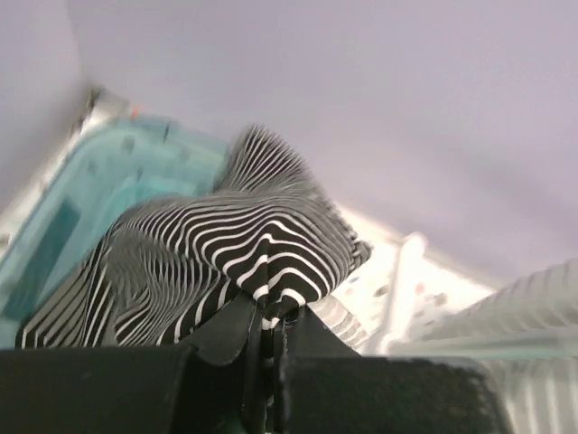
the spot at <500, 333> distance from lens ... 324 millimeters
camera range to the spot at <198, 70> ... 420 millimeters
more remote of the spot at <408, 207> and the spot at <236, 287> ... The spot at <408, 207>
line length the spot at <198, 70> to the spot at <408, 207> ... 343 millimeters
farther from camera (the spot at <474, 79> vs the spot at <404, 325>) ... The spot at <404, 325>
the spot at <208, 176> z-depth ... 481 millimeters
